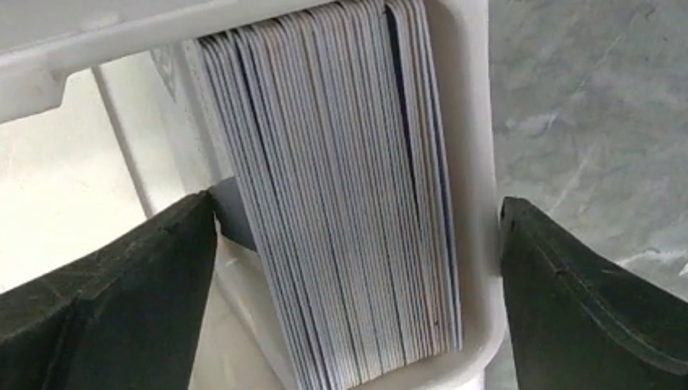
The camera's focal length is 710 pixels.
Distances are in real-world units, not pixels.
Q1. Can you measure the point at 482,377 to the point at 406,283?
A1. ~13.3 cm

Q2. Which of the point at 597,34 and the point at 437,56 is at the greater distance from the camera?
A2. The point at 597,34

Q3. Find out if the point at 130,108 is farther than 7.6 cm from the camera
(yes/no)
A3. Yes

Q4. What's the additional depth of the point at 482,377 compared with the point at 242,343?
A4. ~9.4 cm

